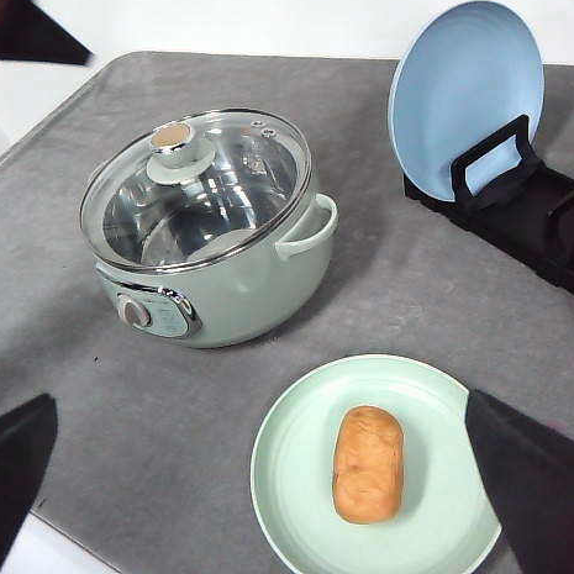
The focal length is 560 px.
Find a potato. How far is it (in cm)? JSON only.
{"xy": [369, 445], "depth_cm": 42.0}
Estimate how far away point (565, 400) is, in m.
0.462
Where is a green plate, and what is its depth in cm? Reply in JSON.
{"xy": [443, 530], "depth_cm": 41.4}
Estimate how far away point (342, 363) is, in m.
0.509
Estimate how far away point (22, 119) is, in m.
1.518
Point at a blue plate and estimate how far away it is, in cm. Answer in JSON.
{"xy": [470, 73], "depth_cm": 59.7}
